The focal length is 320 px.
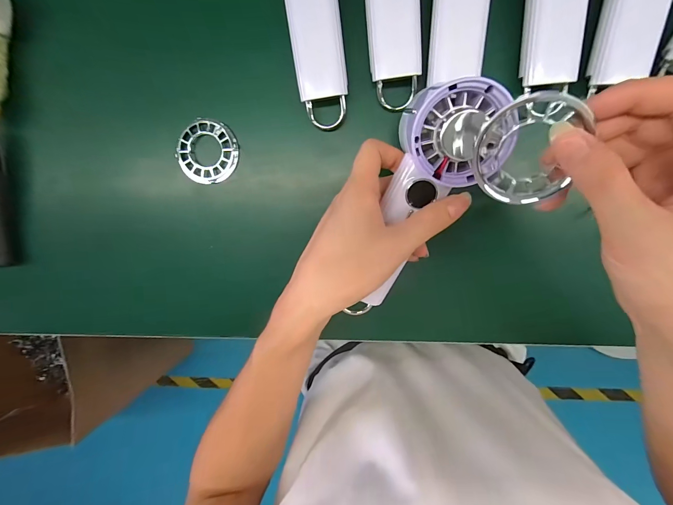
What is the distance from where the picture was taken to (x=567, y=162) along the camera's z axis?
0.16 m

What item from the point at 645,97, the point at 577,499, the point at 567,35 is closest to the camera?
the point at 645,97

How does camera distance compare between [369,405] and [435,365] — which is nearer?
[369,405]

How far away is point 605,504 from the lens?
0.18m

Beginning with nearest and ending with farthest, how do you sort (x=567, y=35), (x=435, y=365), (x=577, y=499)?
(x=577, y=499), (x=567, y=35), (x=435, y=365)

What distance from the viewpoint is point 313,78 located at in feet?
0.87

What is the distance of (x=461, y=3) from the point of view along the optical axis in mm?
238

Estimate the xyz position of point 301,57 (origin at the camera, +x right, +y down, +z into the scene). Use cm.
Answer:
(-2.8, -15.9, 26.1)

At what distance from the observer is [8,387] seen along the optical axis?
35.34 inches

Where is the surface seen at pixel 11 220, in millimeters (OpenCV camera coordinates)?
(-340, -33, 335)

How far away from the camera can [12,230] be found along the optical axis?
0.34 metres

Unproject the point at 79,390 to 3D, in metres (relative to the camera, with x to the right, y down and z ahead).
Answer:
(-0.546, 0.293, 0.679)

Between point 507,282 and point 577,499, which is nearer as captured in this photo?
point 577,499

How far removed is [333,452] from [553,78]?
0.34 metres

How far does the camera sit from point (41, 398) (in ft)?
3.24

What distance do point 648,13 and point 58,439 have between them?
62.76 inches

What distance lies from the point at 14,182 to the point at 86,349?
19.22 inches

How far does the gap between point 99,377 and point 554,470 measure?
873mm

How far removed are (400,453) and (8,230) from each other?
0.43m

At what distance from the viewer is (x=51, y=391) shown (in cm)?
101.9

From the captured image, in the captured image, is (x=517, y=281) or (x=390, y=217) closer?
(x=390, y=217)

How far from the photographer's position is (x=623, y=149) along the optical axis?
17.5cm

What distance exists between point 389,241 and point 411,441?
0.14 meters
